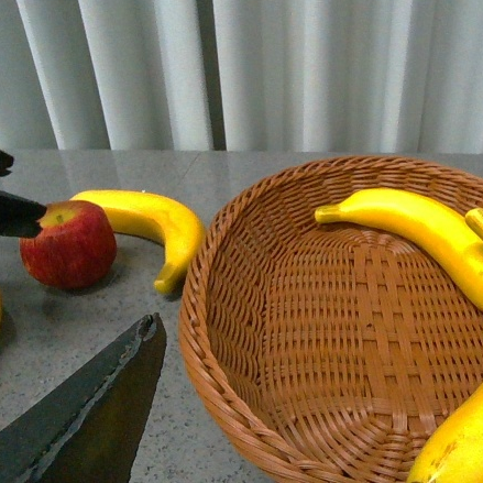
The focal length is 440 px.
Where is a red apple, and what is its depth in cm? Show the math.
Pixel: (70, 254)
Endpoints: (68, 200), (68, 288)
Size in the image = 288 − 200 = 88 px
Physical size ≈ 7.1 cm
Depth = focal length × physical size / size in the image = 440 × 7.1 / 88 = 35.5 cm
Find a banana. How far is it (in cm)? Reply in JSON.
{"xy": [156, 218], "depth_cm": 39.3}
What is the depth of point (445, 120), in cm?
63.6
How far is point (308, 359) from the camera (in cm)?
27.9
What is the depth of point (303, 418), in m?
0.240
